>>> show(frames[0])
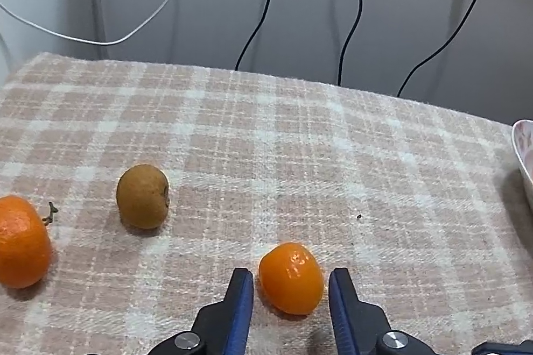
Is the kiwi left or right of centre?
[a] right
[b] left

[b] left

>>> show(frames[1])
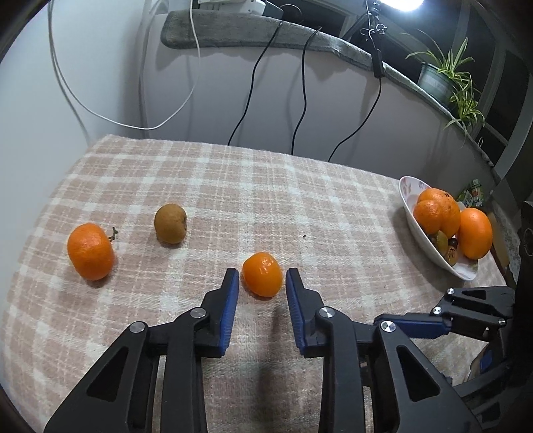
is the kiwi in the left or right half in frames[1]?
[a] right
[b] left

[b] left

